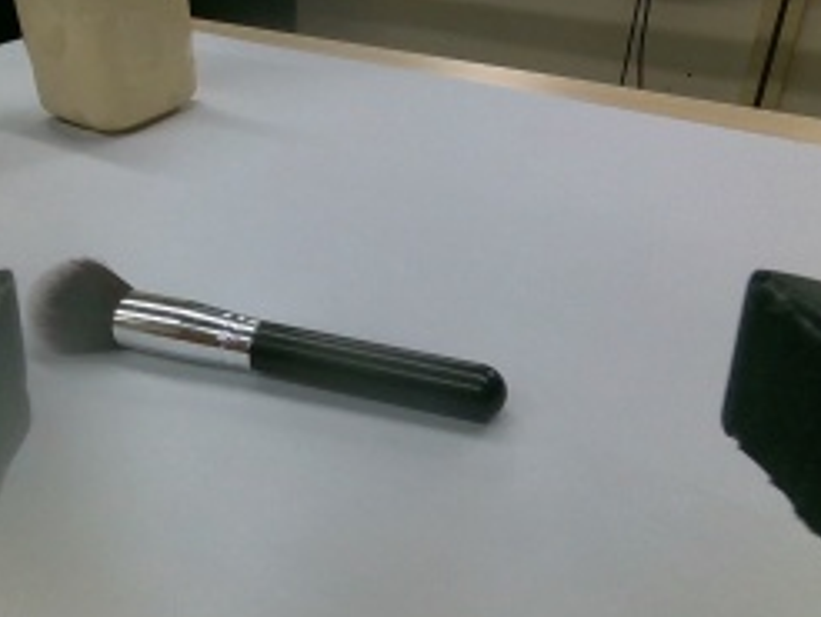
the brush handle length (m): 0.08
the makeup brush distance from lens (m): 0.25
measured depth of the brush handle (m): 0.22
